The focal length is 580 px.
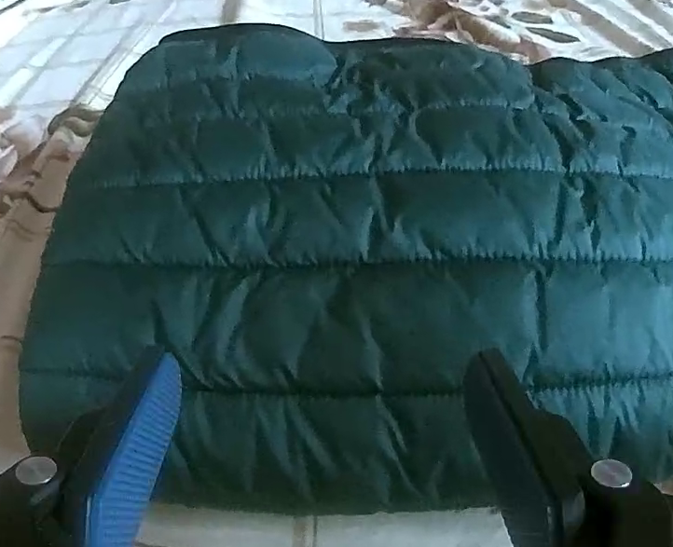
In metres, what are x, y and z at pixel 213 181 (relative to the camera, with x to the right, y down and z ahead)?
(-0.050, -0.037, 0.228)

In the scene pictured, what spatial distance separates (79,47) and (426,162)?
1.783ft

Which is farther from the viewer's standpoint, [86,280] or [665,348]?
[86,280]

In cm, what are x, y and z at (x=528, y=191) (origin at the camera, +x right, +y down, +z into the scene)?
(7.1, -3.0, 20.4)

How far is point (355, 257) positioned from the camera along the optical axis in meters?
0.201

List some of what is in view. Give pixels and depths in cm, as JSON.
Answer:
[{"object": "dark green quilted jacket", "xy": [477, 249], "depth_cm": 19.5}]

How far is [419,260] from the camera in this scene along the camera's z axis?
0.647ft

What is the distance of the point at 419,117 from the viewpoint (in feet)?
0.777

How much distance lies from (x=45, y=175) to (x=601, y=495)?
42.4 centimetres

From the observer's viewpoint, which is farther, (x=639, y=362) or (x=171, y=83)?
(x=171, y=83)

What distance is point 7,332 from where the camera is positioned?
0.926 feet

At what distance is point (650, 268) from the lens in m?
0.189

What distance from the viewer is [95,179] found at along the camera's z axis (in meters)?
0.243

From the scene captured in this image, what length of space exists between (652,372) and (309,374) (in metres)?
0.118

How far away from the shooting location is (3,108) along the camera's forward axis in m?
0.486

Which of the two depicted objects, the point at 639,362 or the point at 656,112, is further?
the point at 656,112

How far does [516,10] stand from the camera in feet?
2.034

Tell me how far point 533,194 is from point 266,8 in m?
0.528
